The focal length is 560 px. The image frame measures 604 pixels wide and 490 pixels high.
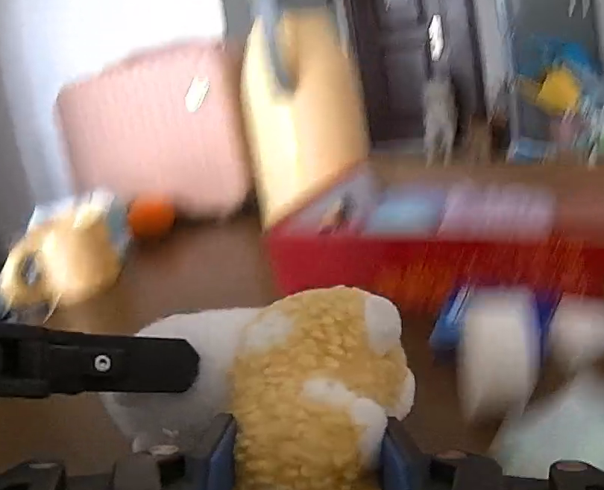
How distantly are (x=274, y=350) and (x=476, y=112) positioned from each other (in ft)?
16.011

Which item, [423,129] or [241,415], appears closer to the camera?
[241,415]

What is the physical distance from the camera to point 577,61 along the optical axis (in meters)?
2.364

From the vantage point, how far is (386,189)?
2.030 feet

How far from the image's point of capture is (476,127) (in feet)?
13.391

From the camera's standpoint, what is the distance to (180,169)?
748 millimetres

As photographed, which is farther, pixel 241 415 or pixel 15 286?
pixel 15 286

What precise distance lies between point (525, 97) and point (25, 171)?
337.1 centimetres

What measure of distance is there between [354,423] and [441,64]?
491.7cm

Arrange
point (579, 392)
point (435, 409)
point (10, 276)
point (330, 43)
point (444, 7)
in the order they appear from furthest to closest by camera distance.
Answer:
point (444, 7), point (330, 43), point (10, 276), point (435, 409), point (579, 392)

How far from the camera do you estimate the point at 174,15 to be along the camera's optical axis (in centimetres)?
289.3

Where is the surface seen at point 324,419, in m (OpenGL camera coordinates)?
(0.005, -0.042, -0.129)

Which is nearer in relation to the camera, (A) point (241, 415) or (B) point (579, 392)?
(A) point (241, 415)

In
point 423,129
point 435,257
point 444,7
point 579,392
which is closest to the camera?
point 579,392

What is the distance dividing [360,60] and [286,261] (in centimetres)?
475.3

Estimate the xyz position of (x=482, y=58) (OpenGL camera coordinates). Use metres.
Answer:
(1.551, 1.643, -4.455)

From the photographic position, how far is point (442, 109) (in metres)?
4.553

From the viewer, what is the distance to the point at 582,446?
18.2cm

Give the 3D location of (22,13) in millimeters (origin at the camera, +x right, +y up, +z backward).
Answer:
(-1887, 1618, -3210)

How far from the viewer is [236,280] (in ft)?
1.765

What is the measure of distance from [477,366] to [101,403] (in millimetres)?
254

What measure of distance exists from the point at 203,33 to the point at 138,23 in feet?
1.453

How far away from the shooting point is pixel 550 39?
2745 mm
